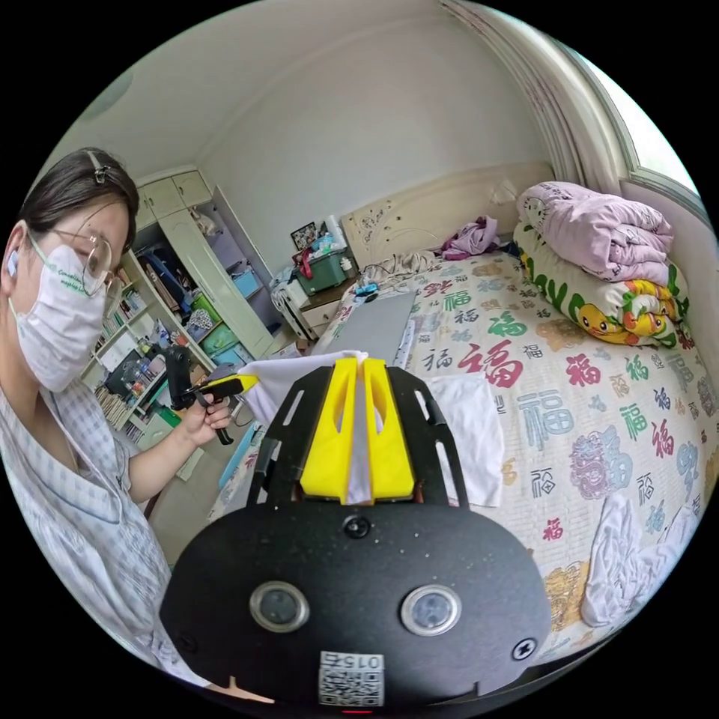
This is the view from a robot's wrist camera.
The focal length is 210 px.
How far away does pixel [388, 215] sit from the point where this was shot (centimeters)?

The range from the camera to pixel [388, 215] is 169.1 cm.

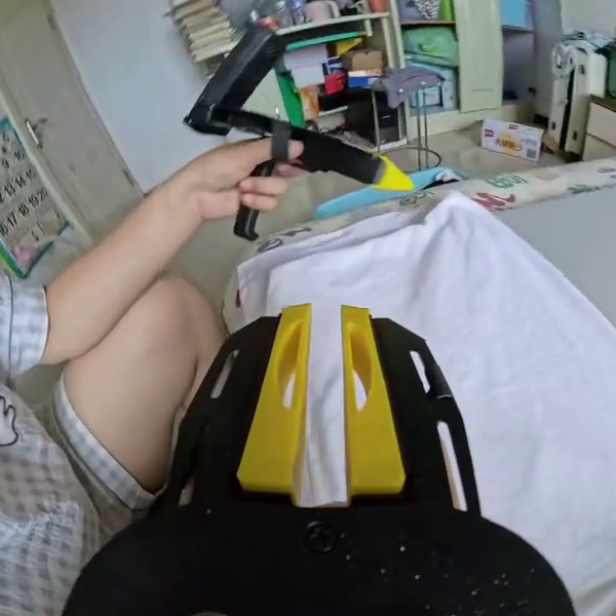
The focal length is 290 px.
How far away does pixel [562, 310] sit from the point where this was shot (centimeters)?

The range from the camera to pixel [562, 310] is 21.3 cm.

